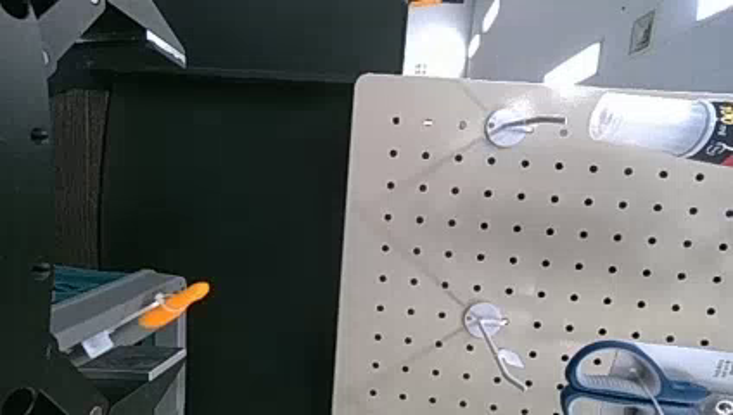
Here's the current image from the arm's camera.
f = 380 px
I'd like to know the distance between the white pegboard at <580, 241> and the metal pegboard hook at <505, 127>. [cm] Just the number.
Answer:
12.1
